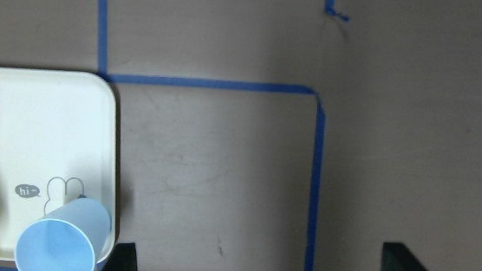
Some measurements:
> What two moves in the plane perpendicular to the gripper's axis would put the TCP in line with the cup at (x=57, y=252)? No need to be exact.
Left by 0.20 m, down by 0.13 m.
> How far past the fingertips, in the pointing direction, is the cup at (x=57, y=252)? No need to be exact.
About 0.26 m.
